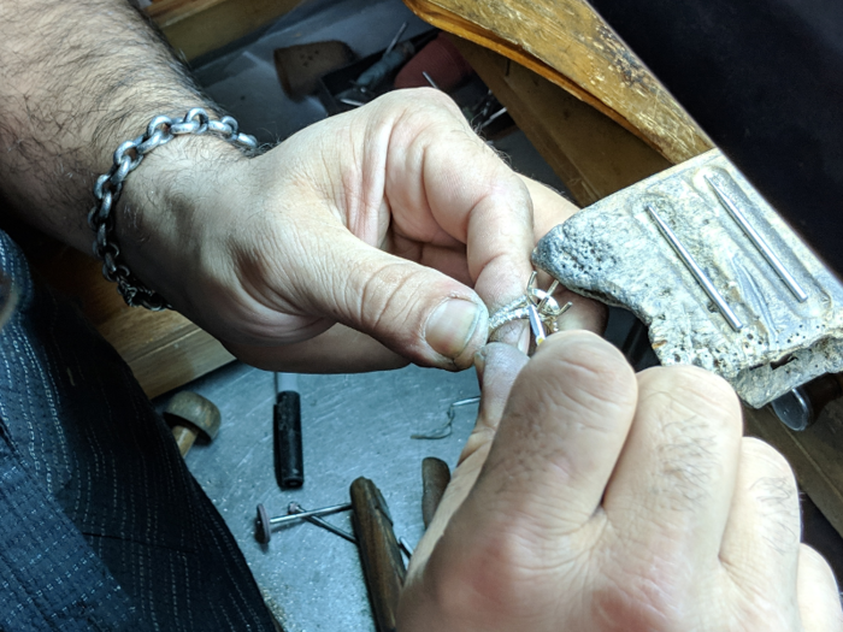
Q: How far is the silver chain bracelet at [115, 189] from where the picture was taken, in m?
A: I'd say 0.330 m.
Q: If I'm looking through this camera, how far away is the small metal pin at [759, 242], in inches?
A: The depth is 11.4 in.
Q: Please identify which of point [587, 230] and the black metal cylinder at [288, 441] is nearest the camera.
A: Point [587, 230] is nearer.
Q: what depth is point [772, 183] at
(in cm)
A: I'd estimate 21.7 cm.
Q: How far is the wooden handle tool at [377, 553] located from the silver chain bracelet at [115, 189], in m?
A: Estimated: 0.208 m.
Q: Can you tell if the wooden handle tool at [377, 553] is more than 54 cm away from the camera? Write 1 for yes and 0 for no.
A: 0
